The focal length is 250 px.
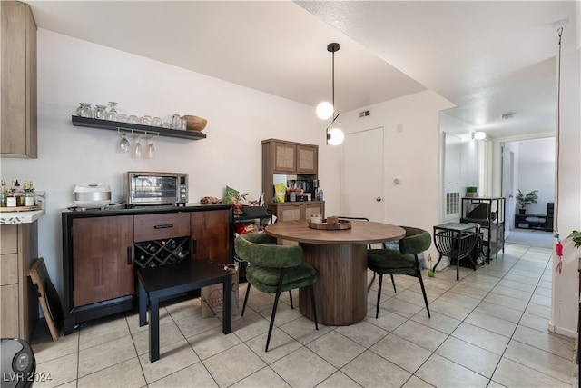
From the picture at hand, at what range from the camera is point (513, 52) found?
87.7 inches

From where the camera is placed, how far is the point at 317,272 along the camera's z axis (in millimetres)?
2301

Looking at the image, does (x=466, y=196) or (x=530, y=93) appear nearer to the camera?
(x=530, y=93)

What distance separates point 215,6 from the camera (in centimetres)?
210

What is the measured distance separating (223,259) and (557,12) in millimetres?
3506

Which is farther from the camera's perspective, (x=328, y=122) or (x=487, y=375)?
(x=328, y=122)

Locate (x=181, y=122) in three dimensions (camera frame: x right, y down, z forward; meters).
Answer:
(-1.28, -0.84, 2.97)

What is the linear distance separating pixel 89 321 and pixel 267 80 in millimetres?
3372

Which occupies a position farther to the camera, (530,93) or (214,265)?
(530,93)

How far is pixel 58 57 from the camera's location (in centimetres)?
246

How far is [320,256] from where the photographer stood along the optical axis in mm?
2273

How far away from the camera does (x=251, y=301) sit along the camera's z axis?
278 cm

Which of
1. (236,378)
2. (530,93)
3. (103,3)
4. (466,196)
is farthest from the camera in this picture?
(466,196)

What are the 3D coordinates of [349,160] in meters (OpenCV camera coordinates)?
(1.16, -0.65, 4.94)

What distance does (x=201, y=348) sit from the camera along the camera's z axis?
196 centimetres

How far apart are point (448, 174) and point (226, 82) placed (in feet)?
11.9

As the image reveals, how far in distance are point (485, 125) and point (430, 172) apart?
2147 mm

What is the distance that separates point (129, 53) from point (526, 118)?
6.14m

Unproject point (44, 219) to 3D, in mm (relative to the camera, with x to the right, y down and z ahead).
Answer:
(-2341, 242, 2414)

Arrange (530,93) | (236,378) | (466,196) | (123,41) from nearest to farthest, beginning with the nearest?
(236,378) → (123,41) → (530,93) → (466,196)

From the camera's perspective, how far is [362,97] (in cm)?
419

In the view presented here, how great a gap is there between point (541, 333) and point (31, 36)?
198 inches

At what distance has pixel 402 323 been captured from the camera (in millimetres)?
2291
